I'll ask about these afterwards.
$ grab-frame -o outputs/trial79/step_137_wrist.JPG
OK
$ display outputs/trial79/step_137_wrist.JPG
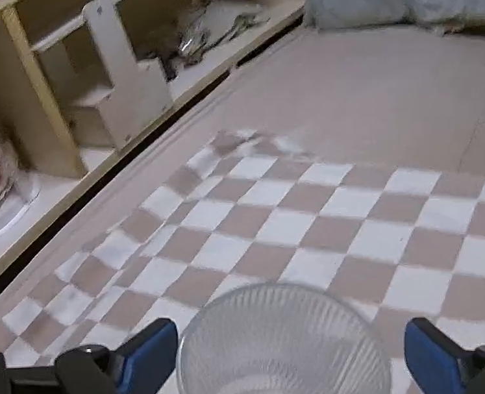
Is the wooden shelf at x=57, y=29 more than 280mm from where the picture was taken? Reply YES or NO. YES.
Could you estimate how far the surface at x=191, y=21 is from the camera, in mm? The camera is 895mm from the surface at x=191, y=21.
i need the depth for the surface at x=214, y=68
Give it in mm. Close to 822mm.
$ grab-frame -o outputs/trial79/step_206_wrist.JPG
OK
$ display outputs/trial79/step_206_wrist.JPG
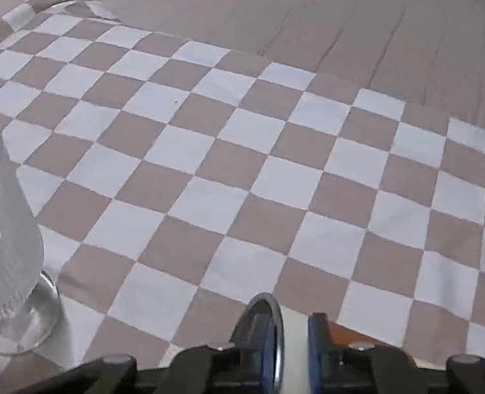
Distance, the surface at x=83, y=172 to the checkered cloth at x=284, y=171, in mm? ~141mm
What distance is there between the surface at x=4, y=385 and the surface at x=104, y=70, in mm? Estimated: 270mm.
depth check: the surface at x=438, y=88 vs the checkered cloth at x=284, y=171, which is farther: It's the surface at x=438, y=88.
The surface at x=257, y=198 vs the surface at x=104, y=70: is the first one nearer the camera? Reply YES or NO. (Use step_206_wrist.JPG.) YES.
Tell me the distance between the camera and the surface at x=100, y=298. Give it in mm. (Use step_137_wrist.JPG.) The camera is 416mm from the surface at x=100, y=298.
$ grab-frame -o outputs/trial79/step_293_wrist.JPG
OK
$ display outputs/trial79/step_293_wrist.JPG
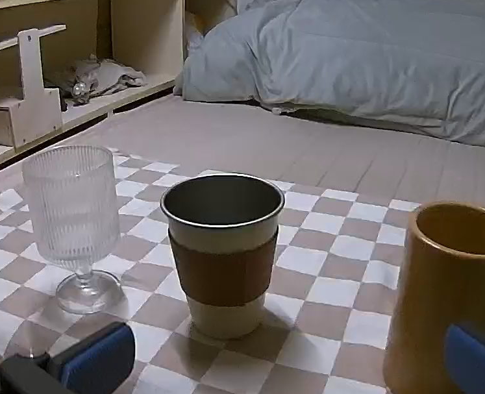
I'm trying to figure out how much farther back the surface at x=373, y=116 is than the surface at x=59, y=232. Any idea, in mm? It's 739mm deeper.
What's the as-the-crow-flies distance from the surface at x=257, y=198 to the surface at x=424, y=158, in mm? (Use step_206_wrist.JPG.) Around 134mm, point to point.
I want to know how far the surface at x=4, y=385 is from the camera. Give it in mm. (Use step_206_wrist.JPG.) That's 230mm.
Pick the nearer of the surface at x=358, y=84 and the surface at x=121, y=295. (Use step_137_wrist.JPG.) The surface at x=121, y=295 is closest.
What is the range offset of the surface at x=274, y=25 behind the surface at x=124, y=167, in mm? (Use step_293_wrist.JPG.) by 516mm
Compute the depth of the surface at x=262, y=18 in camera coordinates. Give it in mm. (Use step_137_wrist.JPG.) 969mm, roughly.
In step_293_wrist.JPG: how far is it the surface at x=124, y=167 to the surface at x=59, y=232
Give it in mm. Approximately 316mm.
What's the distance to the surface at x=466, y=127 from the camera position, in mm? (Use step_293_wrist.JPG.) 1007mm.
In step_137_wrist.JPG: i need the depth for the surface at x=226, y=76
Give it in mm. Its depth is about 843mm.
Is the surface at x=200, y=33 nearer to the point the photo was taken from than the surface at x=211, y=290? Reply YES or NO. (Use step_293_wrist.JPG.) NO.
